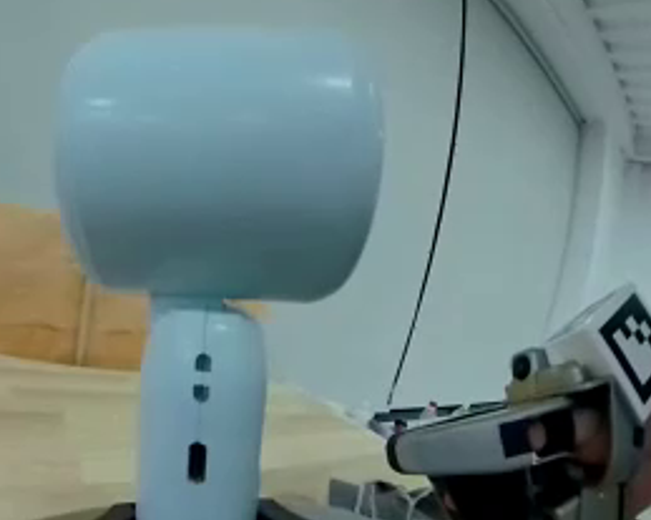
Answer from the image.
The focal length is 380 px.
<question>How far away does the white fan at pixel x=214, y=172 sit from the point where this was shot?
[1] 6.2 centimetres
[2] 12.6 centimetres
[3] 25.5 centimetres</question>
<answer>1</answer>
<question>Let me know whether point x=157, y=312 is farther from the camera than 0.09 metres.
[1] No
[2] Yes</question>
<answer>1</answer>
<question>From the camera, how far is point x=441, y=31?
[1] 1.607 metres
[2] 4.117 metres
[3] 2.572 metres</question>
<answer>1</answer>
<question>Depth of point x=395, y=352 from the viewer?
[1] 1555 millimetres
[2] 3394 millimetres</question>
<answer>1</answer>
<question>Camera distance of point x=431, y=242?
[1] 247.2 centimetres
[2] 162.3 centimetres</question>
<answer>2</answer>
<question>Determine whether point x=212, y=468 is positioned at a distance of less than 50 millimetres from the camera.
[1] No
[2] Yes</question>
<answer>1</answer>
